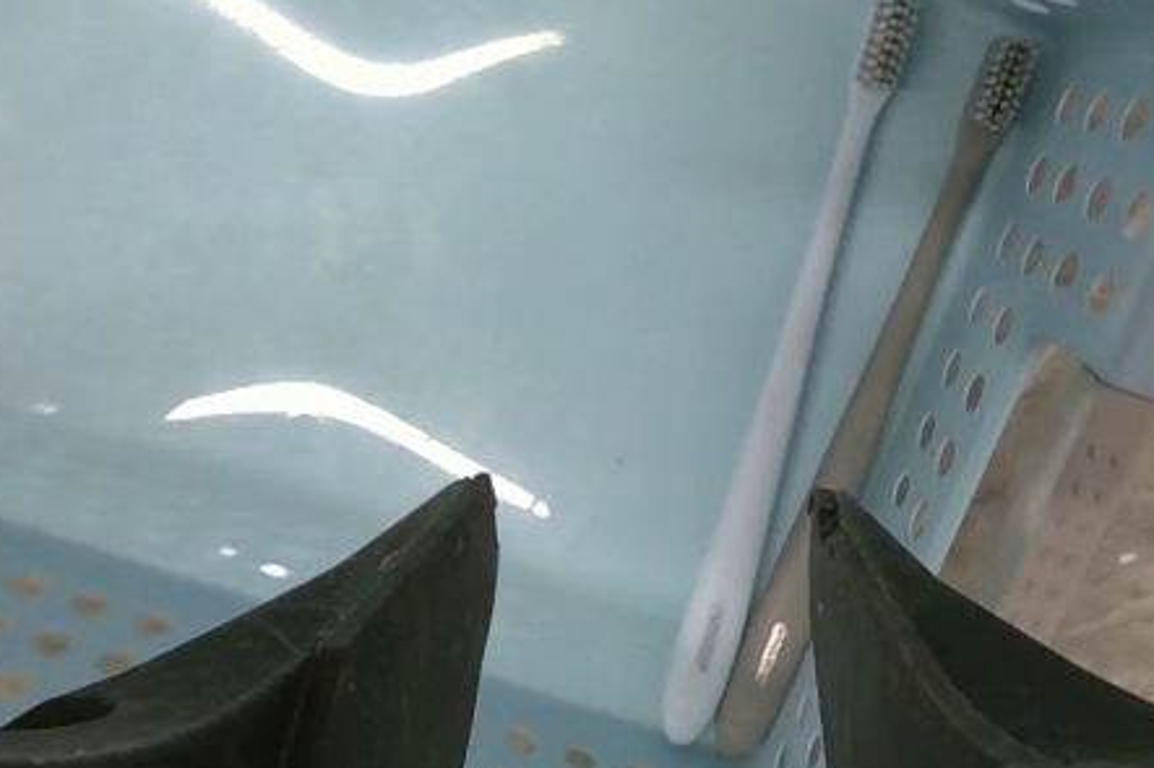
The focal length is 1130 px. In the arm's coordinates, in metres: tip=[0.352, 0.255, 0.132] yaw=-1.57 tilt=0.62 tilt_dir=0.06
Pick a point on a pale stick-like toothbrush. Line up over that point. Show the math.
Pale stick-like toothbrush: pixel (712, 623)
Spot straight below the gripper: (688, 323)
Gap right in the image ≈ 0.006 m
Gap up in the image ≈ -0.075 m
Image right, in the arm's axes = (cos(yaw), sin(yaw)) = (cos(-1.57), sin(-1.57)) = (0.001, -1.000)
Image up, in the arm's axes = (-sin(yaw), cos(yaw)) = (1.000, 0.001)
Move = gap right × image right + gap up × image up = 0.006 × (0.001, -1.000) + (-0.075) × (1.000, 0.001) = (-0.075, -0.006) m
Target = tip + move = (0.352, 0.255) + (-0.075, -0.006) = (0.277, 0.249) m
Distance to move = √((-0.075)² + (-0.006)²) = 0.075 m
Already lined up (within 0.02 m)? 0.075 ≥ 0.02, so no
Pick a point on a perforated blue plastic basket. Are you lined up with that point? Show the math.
Perforated blue plastic basket: pixel (204, 102)
Spot straight below the gripper: (688, 323)
Gap right in the image ≈ -0.106 m
Gap up in the image ≈ 0.051 m
Image right, in the arm's axes = (cos(yaw), sin(yaw)) = (cos(-1.57), sin(-1.57)) = (0.001, -1.000)
Image up, in the arm's axes = (-sin(yaw), cos(yaw)) = (1.000, 0.001)
Move = gap right × image right + gap up × image up = -0.106 × (0.001, -1.000) + 0.051 × (1.000, 0.001) = (0.051, 0.106) m
Target = tip + move = (0.352, 0.255) + (0.051, 0.106) = (0.403, 0.361) m
Distance to move = √(0.051² + 0.106²) = 0.118 m
Lined up (within 0.02 m)? 0.118 ≥ 0.02, so no
